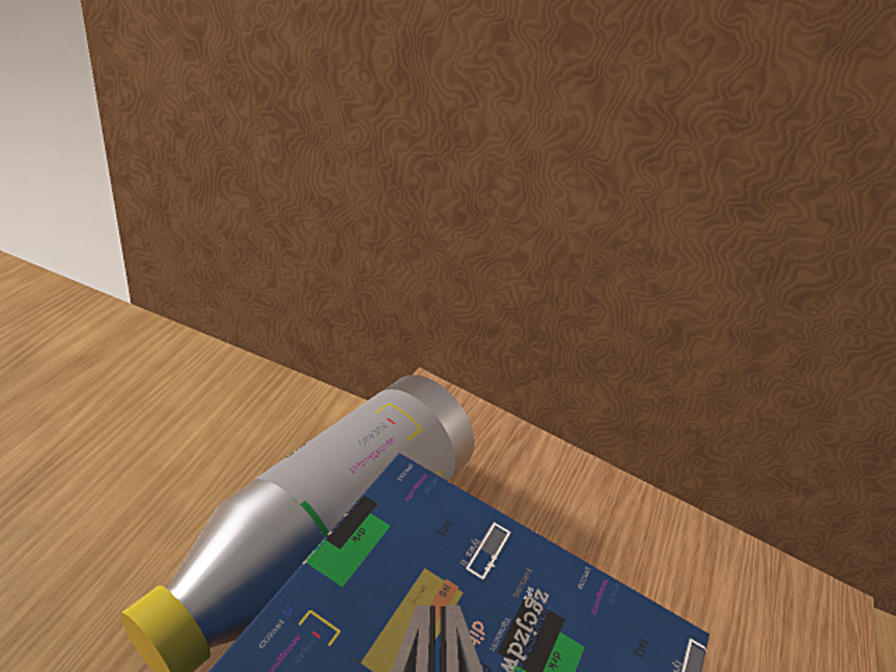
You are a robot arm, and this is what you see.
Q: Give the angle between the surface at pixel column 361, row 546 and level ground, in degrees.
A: 0
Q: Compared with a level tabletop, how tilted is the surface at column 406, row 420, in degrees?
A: 9
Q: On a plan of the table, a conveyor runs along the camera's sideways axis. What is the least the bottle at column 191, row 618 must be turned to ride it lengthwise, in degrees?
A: 52
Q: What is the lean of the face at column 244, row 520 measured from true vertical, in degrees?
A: 64
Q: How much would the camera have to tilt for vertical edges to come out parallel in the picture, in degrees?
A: 39
